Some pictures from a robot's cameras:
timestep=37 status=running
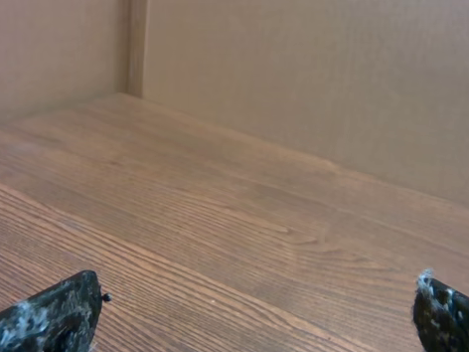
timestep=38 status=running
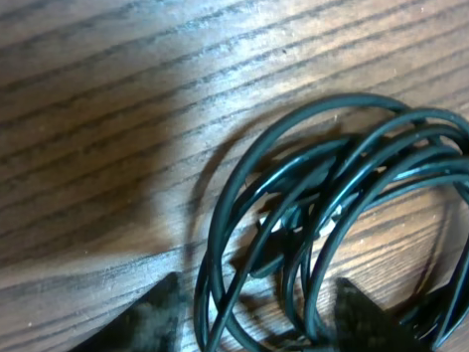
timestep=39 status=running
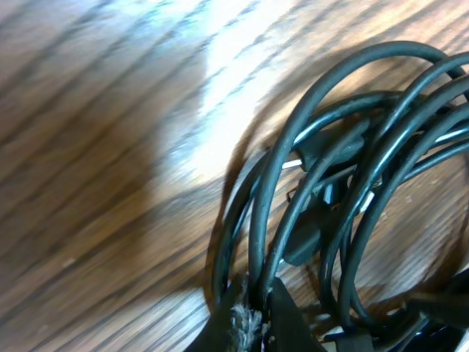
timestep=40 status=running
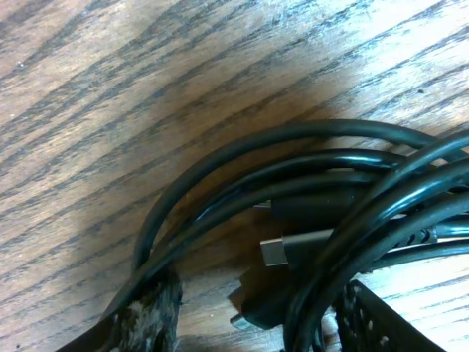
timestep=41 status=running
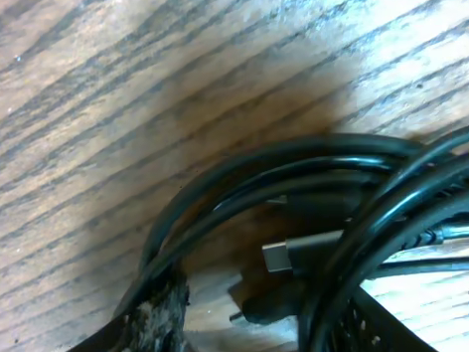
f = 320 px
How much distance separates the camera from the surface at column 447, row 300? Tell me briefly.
Looks like 0.09 meters.

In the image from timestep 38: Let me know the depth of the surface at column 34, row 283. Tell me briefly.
0.10 meters.

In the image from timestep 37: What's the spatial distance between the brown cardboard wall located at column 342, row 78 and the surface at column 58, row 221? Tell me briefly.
About 0.47 meters apart.

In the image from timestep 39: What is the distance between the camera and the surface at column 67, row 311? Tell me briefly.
0.09 meters, roughly.

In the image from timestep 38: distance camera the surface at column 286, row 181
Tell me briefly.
I'd say 0.11 meters.

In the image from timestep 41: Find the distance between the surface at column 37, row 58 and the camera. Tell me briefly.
About 0.09 meters from the camera.

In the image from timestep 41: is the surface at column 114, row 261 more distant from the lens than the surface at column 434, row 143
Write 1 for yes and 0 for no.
1

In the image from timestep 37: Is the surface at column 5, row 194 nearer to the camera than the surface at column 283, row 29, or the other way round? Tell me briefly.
The surface at column 5, row 194.

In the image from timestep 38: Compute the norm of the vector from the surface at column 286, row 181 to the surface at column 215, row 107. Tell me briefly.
Roughly 0.03 meters.

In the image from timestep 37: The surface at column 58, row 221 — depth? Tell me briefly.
That's 0.36 meters.

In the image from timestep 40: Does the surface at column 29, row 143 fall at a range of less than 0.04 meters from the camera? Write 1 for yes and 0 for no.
0

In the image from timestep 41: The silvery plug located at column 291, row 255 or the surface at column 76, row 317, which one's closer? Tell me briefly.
The silvery plug located at column 291, row 255 is closer.

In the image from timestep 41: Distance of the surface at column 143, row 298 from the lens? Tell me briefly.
That's 0.08 meters.

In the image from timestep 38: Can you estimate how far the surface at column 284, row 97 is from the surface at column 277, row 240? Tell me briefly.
Somewhere around 0.05 meters.

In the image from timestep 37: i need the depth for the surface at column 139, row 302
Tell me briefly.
It's about 0.29 meters away.

